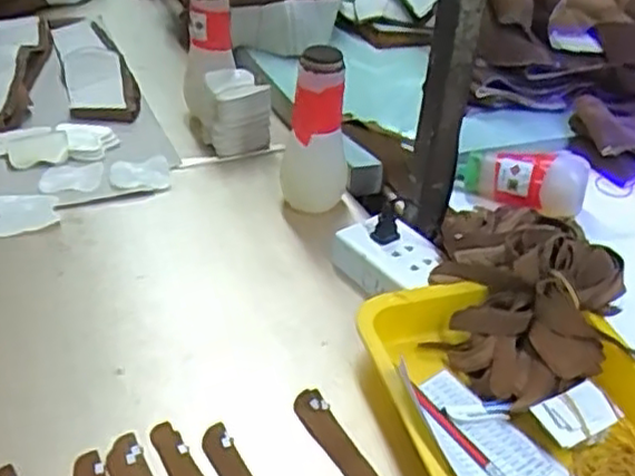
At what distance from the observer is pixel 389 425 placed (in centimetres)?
55.4

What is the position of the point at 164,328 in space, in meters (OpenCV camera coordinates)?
(-0.127, 0.075, 0.609)

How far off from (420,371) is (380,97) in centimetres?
65.4

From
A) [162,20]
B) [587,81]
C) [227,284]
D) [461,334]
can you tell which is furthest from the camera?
[162,20]

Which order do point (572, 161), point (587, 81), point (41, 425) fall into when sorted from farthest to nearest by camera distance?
point (587, 81) > point (572, 161) > point (41, 425)

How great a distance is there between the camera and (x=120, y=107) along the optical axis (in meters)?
0.930

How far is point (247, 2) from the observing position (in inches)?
38.45

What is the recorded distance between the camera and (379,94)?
1.146 meters

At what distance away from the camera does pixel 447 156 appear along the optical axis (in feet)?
2.195

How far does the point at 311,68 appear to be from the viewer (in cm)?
68.9

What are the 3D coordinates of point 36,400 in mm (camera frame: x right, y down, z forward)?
(-209, 121, 544)

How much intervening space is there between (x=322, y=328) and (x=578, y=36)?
23.25 inches

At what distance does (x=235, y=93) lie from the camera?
853mm

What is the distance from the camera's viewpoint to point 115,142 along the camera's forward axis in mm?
882

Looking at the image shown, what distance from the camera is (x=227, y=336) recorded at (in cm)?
61.4

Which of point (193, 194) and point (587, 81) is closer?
point (193, 194)

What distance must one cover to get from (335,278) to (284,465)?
210 millimetres

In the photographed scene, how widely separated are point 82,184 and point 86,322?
220 millimetres

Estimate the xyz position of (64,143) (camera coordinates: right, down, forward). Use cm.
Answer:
(-29.2, -10.9, 84.7)

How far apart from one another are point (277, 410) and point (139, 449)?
10.4cm

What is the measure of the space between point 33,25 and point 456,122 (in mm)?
754

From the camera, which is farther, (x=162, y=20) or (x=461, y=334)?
(x=162, y=20)

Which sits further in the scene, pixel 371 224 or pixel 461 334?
pixel 371 224
